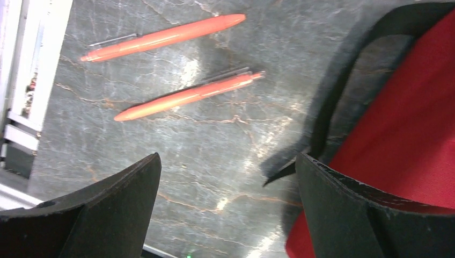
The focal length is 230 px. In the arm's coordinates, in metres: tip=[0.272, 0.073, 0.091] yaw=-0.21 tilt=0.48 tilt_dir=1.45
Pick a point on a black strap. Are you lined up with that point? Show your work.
Black strap: pixel (410, 20)
Going straight down, the gripper lands at: (232, 116)
Offset right in the picture ≈ 0.137 m
Offset up in the picture ≈ 0.083 m
Picture right, in the arm's axes = (cos(yaw), sin(yaw)) = (cos(-0.21), sin(-0.21)) = (0.978, -0.208)
Picture up, in the arm's axes = (-sin(yaw), cos(yaw)) = (0.208, 0.978)
Move = offset right * picture right + offset up * picture up = 0.137 * (0.978, -0.208) + 0.083 * (0.208, 0.978) = (0.151, 0.053) m
Goal = tip + move = (0.272, 0.073) + (0.151, 0.053) = (0.423, 0.126) m
Distance to move = sqrt(0.151^2 + 0.053^2) = 0.160 m
Lined up (within 0.02 m)? 0.160 >= 0.02, so no
